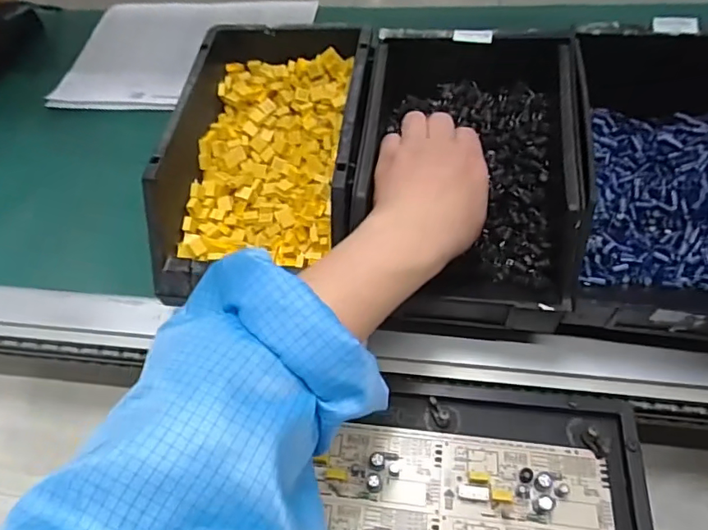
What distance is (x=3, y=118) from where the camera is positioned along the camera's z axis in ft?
2.02

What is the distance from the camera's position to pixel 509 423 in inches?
14.51

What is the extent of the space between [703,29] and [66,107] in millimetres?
646

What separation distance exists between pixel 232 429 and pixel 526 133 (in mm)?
322

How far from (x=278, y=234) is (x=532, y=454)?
0.25m

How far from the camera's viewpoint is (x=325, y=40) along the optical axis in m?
0.46

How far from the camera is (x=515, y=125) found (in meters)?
0.42

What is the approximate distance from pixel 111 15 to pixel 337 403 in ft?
2.34

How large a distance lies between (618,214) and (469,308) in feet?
0.49

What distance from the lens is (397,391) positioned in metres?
0.39

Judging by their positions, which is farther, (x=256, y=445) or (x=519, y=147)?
(x=519, y=147)

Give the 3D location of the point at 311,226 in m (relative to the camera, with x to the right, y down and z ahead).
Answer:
(-0.034, -0.031, 0.414)

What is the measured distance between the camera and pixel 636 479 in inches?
13.11

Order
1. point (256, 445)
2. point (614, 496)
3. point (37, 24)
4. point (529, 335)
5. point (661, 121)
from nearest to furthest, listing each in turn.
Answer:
point (256, 445), point (614, 496), point (529, 335), point (661, 121), point (37, 24)

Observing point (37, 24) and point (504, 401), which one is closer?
point (504, 401)

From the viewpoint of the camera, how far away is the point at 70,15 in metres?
0.73

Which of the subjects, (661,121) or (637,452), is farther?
(661,121)

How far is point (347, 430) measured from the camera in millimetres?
376

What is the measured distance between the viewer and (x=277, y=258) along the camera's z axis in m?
0.41

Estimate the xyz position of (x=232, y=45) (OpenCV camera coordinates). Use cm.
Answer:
(-11.3, -20.3, 47.8)

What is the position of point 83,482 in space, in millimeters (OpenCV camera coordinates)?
(-107, 86, 205)

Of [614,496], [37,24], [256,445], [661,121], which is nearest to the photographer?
[256,445]

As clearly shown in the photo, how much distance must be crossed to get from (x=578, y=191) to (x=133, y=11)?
0.68 metres
